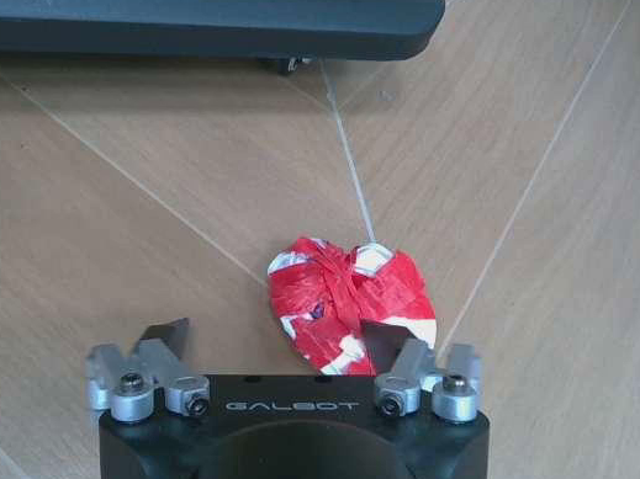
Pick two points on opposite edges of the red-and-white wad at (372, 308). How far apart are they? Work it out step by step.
Actual size ≈ 8.3 cm
Endpoints: (270, 305), (434, 310)
Size in the image = √((434 - 270)² + (310 - 305)²) = 164 px
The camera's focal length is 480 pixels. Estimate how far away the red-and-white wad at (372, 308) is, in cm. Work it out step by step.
Depth = focal length × actual size / size in the image = 480 × 8.3 / 164 = 24.3 cm
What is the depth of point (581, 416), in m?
0.263
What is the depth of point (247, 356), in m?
0.246
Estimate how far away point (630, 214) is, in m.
0.354
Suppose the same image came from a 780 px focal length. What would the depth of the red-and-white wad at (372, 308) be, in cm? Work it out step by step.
Depth = focal length × actual size / size in the image = 780 × 8.3 / 164 = 39.5 cm
